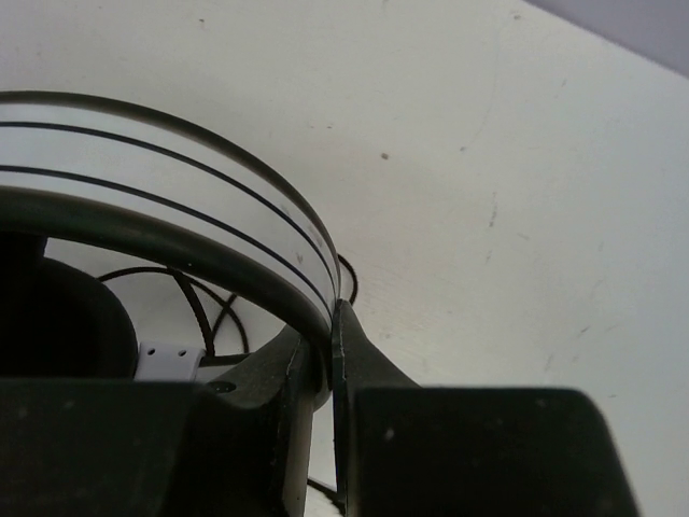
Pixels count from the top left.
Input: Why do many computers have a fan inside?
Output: The fan moves air through the computer to keep its parts from overheating.
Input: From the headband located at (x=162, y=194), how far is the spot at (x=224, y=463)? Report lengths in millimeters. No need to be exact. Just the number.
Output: 52
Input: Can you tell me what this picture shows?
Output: It shows dark gripper fingers closed around a curved, band-like object with black edges and thin dark lines, above a scuffed white surface.
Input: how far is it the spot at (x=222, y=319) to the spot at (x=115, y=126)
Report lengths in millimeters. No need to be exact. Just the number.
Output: 273
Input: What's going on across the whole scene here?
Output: Two dark gripper fingers reach in from the bottom and meet at a curved band that arches across the left side. Behind it are a dark rounded shape, a small pale piece with dark holes, and some thin black cords. The rest of the view is mostly a pale surface with little marks and scuffs.
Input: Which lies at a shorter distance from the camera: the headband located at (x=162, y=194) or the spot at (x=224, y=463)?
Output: spot at (x=224, y=463)
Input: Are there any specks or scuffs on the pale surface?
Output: Yes, small dark specks and scuffs are scattered over it.
